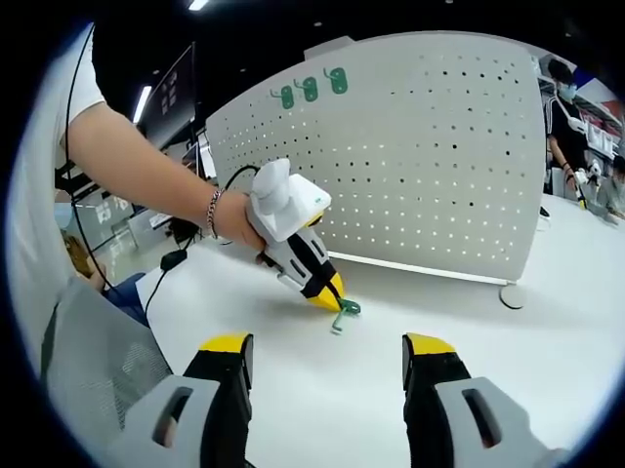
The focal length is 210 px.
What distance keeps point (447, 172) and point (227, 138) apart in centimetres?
48.0

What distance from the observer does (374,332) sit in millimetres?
235

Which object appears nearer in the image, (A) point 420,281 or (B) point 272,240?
(B) point 272,240

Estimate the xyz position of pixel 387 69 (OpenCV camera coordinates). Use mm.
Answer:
(86, -232, 200)

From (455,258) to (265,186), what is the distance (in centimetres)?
28.9

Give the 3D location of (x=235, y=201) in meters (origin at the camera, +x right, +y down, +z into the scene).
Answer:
(-0.102, -0.045, 0.222)

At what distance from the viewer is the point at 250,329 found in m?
0.27

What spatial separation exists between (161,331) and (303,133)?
43.7 centimetres

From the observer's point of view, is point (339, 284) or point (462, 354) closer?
point (462, 354)

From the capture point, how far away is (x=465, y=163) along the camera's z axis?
0.689ft

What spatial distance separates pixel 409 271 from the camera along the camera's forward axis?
1.085ft

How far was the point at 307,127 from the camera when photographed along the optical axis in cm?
31.0

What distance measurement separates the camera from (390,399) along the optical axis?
0.15m

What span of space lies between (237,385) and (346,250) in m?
0.34

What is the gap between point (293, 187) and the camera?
19.6 centimetres

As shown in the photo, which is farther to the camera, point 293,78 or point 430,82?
point 293,78

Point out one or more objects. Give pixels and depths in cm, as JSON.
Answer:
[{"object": "hook", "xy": [344, 312], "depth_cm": 27.2}, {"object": "upright pegboard mounting plate", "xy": [431, 166], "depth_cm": 24.0}]

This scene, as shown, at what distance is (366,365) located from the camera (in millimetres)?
195
